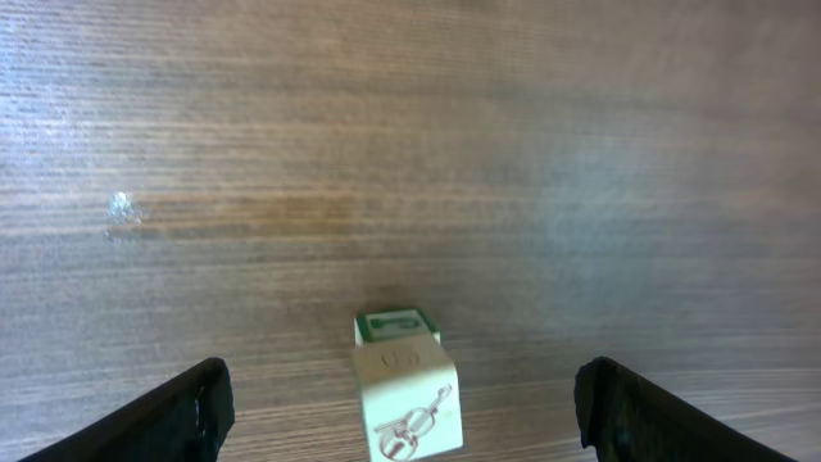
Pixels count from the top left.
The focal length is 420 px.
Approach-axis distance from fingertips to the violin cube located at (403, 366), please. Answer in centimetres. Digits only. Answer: 2.9
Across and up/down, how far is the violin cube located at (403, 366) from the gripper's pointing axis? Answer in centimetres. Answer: left 0.2, down 2.4
